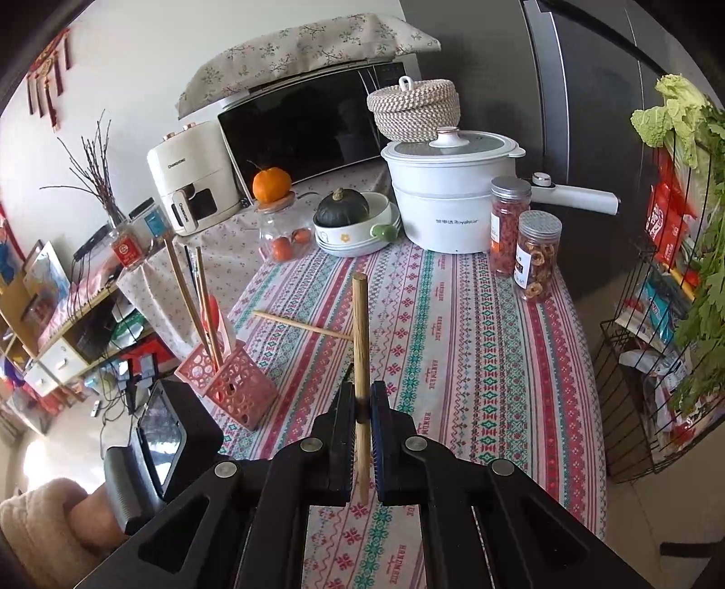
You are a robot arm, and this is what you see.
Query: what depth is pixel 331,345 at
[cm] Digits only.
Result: 38.6
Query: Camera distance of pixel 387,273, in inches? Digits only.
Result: 18.4
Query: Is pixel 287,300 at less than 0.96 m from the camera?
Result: Yes
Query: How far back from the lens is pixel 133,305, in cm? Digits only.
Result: 68.6
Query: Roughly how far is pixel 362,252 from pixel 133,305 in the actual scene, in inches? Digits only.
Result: 30.7
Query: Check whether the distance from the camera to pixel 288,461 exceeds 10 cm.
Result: No
